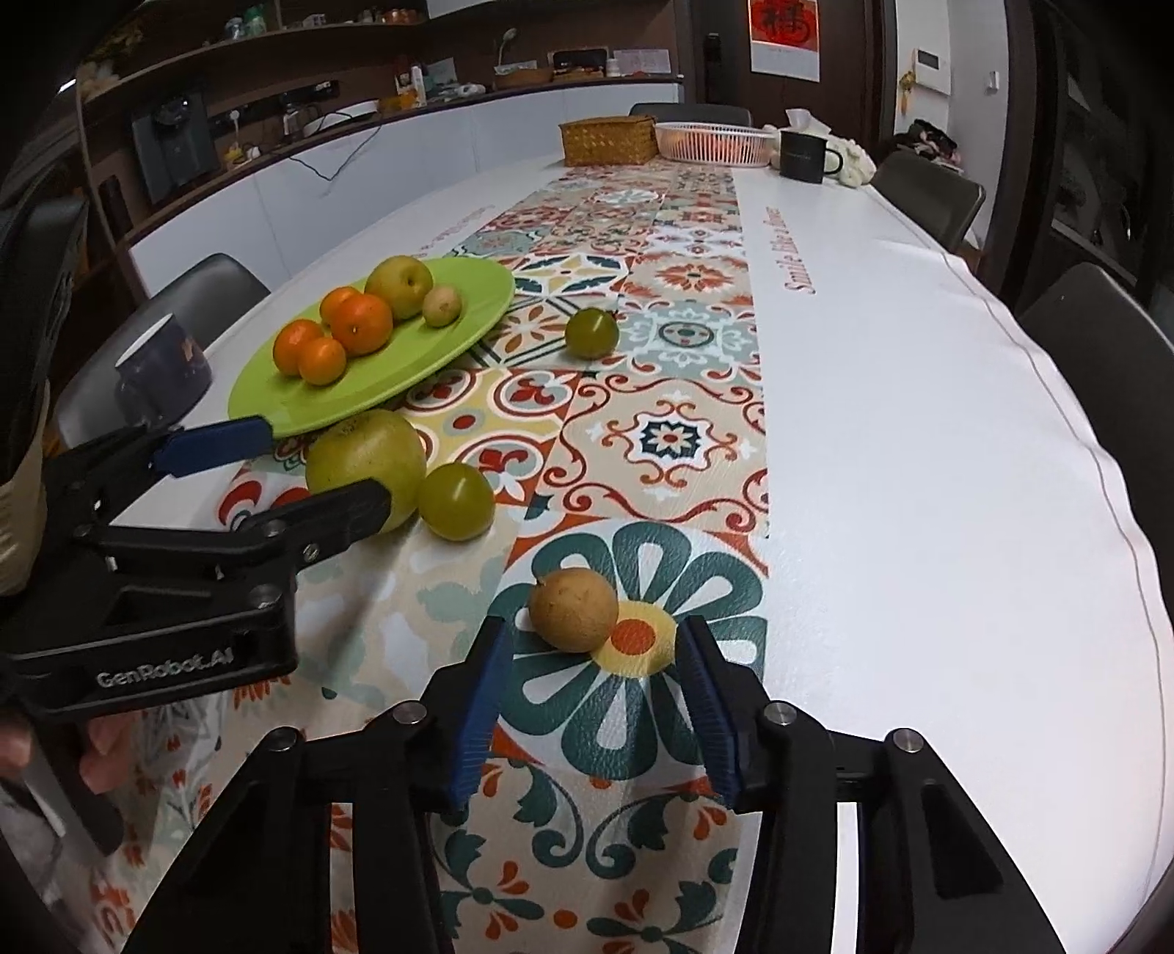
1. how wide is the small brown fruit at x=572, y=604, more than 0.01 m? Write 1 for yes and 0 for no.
1
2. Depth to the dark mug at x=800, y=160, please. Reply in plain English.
That's 0.558 m.
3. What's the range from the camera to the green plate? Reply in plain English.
Its depth is about 0.256 m.
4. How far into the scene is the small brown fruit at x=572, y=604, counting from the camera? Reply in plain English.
Estimated at 0.122 m.
